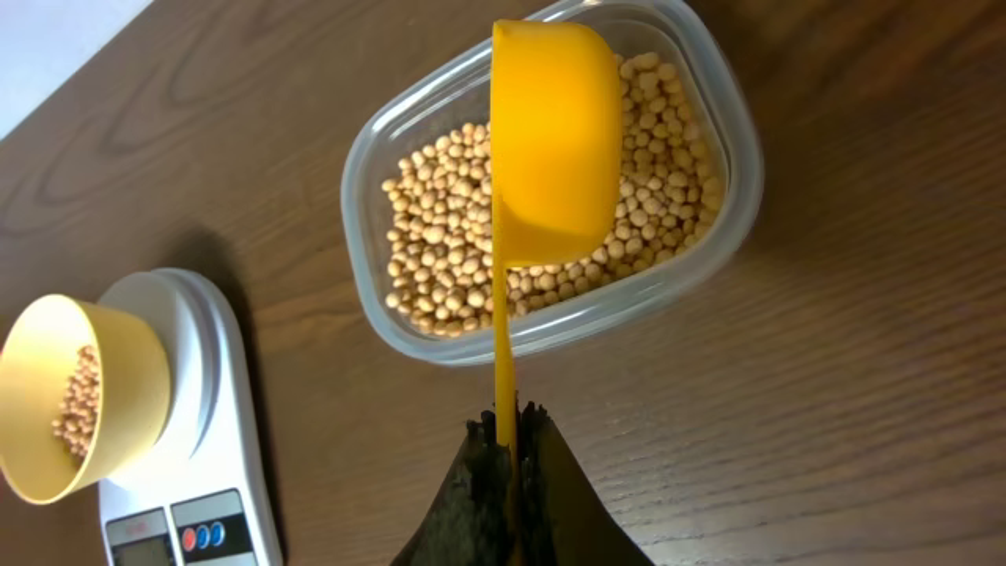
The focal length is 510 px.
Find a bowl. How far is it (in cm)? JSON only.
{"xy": [60, 324], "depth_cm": 32.0}
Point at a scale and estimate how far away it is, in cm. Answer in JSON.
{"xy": [186, 513], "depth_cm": 32.2}
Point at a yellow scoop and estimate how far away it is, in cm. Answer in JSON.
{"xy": [554, 96], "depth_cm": 11.0}
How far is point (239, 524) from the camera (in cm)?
30.3
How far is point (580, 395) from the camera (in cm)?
24.4
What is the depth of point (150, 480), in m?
0.33
